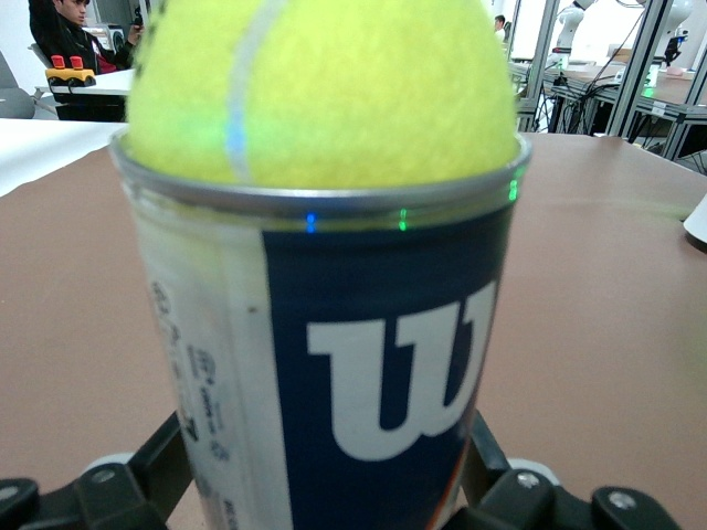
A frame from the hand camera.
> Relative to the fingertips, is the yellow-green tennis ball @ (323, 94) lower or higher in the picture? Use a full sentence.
In the picture, the yellow-green tennis ball @ (323, 94) appears higher than the fingertips.
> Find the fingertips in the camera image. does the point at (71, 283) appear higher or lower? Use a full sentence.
In the camera image, the point at (71, 283) appears higher than the fingertips.
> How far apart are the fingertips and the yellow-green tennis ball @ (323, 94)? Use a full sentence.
The gap between the jaw tips and the yellow-green tennis ball @ (323, 94) is about 5.3 inches.
